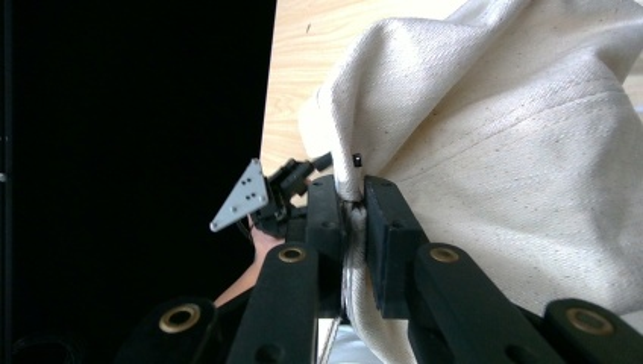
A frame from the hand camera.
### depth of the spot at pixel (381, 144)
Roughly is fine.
~7 inches

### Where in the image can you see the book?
Not in view

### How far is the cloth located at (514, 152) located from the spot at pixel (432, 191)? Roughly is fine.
~2 inches

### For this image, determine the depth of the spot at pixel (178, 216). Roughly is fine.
~47 inches

